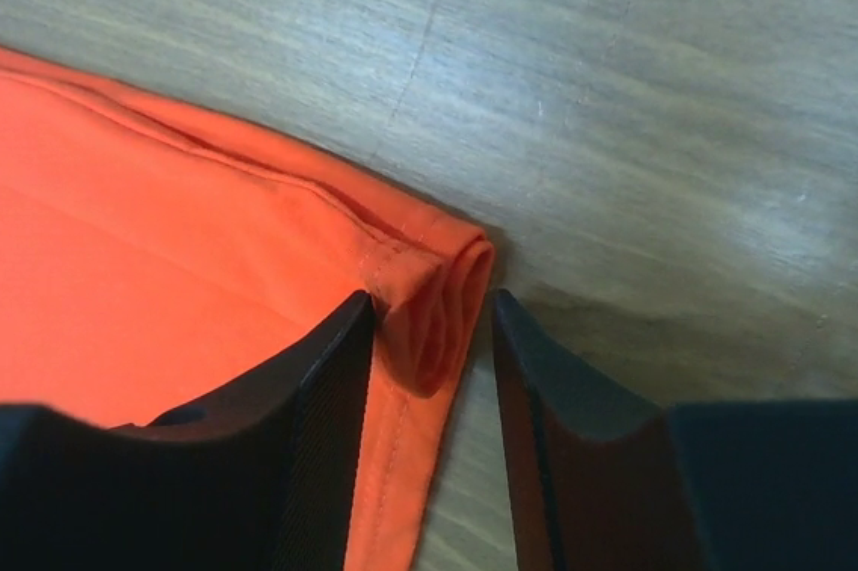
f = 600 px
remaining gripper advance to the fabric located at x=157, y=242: 0.042m
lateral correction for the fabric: left
